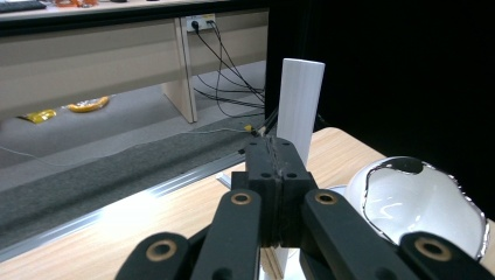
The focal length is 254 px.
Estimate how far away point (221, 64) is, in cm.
161.9
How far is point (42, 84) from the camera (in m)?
1.174
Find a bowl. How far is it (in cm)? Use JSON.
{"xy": [420, 202], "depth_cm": 30.1}
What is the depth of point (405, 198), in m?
0.307
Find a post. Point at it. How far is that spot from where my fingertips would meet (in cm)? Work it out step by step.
Where the fingertips would meet: at (270, 154), depth ≈ 11.2 cm
Post: at (299, 105), depth ≈ 13.4 cm
Forward = object depth - fingertip depth = 13.4 - 11.2 = 2.2 cm
Right of the fingertips ≈ 1.7 cm
Down from the fingertips ≈ -2.5 cm
Distance = sqrt(forward^2 + right^2 + down^2) = sqrt(2.2^2 + 1.7^2 + (-2.5)^2) = 3.7 cm
